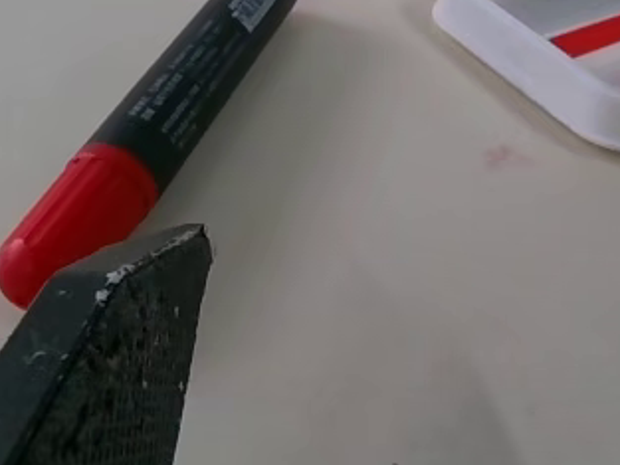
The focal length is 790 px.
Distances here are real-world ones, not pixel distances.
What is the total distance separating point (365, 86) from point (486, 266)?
6.8 cm

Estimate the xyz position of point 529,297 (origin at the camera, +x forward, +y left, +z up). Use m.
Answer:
(0.153, -0.044, -0.013)

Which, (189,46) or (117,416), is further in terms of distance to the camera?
(189,46)

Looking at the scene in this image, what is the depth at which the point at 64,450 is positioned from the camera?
6.6 cm

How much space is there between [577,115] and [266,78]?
0.263ft

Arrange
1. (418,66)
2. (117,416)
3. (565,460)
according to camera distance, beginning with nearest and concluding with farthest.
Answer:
1. (117,416)
2. (565,460)
3. (418,66)

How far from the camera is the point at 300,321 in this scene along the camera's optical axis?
0.15 m

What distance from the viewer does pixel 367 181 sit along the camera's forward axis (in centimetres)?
17.9

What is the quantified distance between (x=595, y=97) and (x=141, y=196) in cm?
10.5

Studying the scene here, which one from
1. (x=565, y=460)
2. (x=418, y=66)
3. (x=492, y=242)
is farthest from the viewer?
(x=418, y=66)

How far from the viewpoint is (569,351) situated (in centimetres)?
14.3

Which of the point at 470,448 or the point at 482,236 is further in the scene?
the point at 482,236

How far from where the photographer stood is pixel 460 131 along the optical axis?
193 mm

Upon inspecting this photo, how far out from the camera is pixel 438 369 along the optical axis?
14.2cm

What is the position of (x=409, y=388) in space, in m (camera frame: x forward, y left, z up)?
(0.139, -0.018, -0.028)

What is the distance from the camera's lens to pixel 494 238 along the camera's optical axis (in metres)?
0.17

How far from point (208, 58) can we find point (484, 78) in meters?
0.07

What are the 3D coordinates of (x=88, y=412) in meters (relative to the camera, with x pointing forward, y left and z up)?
(0.070, 0.019, -0.015)

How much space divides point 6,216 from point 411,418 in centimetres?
9.2

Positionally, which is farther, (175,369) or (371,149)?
(371,149)

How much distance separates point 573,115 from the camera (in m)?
0.19

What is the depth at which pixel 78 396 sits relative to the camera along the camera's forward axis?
68 millimetres

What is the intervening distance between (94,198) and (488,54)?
0.364 ft
